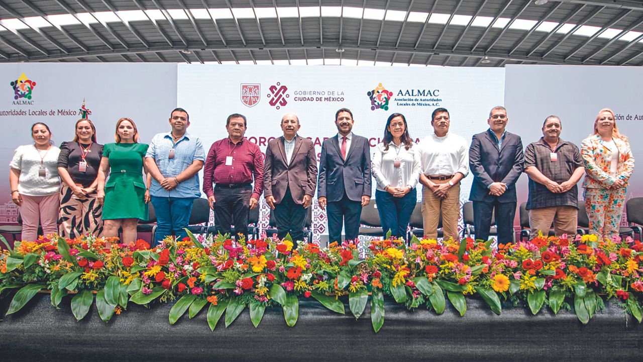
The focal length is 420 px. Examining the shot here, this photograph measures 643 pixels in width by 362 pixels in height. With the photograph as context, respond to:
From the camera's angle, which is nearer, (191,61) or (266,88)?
(266,88)

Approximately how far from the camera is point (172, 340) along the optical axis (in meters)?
1.49

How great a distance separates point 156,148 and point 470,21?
7.53 meters

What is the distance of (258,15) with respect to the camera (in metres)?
8.70

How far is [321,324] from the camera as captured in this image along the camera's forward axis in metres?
1.52

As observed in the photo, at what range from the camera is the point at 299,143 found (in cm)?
346

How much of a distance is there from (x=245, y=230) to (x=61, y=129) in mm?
2810

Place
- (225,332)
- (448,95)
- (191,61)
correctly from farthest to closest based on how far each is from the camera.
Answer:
(191,61)
(448,95)
(225,332)

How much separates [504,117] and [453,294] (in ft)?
7.87

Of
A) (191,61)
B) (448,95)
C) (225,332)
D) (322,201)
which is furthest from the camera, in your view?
(191,61)

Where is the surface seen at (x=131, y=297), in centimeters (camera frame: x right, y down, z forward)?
(-70, 43, 154)

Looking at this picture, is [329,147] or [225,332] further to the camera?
[329,147]

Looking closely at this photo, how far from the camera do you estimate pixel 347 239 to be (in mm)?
3533

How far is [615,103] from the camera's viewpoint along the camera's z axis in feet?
15.6

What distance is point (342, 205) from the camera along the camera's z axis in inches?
136

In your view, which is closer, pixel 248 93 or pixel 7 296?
pixel 7 296

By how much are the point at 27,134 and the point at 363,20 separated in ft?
21.8

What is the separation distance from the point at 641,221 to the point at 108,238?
5074 mm

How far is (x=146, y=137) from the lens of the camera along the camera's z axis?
4.77 m

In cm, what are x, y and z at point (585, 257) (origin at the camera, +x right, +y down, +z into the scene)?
(109, 31, 172)

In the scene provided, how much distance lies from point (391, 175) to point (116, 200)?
2.17 metres

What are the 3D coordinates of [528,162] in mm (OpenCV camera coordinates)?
(1716, -156, 3477)

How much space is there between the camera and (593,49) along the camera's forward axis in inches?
392
